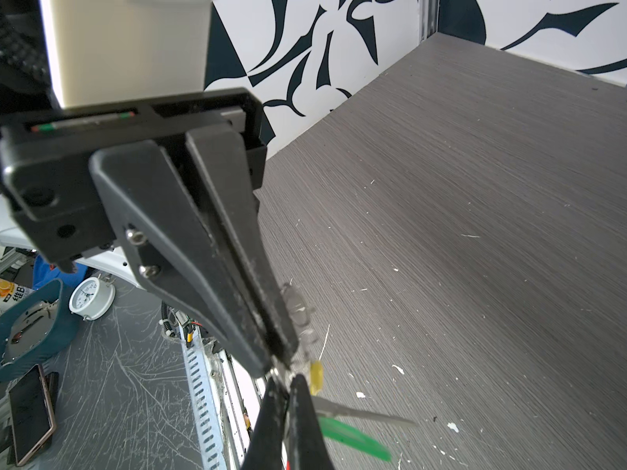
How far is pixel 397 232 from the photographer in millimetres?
460

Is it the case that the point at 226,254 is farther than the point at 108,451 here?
No

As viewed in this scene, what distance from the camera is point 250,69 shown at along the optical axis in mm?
582

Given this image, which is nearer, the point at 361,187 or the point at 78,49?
the point at 78,49

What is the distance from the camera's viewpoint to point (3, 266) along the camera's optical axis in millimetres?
814

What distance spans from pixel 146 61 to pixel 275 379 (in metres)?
0.11

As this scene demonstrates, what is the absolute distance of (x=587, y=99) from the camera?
0.48 meters

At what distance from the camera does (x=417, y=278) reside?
41.4 centimetres

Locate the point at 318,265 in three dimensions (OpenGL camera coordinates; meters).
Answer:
(0.005, -0.051, -0.472)

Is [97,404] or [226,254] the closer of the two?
[226,254]

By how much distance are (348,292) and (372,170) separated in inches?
9.50

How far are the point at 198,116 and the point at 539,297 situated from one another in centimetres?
43.4

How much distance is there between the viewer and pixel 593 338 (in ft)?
1.08

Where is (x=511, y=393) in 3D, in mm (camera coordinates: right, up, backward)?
(221, -168, -323)

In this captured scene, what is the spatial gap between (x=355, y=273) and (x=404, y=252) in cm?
8.3

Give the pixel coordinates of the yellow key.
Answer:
(315, 376)

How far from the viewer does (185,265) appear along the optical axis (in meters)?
0.08

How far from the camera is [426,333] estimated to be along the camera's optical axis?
37.5 centimetres
